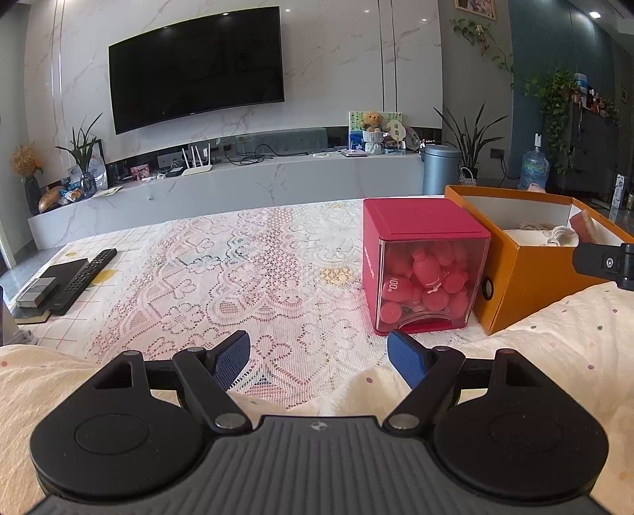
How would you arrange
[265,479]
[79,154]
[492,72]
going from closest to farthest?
1. [265,479]
2. [79,154]
3. [492,72]

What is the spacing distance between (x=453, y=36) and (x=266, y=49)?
1382 mm

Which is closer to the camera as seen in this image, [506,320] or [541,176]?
[506,320]

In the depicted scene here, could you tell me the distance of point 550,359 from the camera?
14.2 cm

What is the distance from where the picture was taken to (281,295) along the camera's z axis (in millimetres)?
378

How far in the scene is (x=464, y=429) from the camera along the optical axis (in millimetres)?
53

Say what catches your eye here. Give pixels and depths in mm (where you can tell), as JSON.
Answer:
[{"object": "dark box", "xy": [67, 281], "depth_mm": 415}, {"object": "lace tablecloth", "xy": [237, 277]}, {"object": "cream dotted cloth", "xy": [555, 349], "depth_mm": 146}]

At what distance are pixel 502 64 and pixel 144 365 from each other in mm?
2765

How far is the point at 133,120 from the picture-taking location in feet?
4.927

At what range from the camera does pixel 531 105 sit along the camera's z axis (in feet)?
5.867

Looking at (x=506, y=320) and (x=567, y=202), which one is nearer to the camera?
(x=506, y=320)

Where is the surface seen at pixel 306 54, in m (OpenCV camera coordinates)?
(-0.079, -1.358, 1.557)

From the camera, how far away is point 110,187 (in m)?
1.727

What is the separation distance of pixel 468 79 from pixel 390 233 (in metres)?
2.289

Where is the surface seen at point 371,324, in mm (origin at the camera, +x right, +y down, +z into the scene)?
(59, 66, 324)

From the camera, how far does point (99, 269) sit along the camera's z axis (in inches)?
18.23

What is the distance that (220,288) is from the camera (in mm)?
400

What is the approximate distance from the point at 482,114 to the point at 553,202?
203.5cm
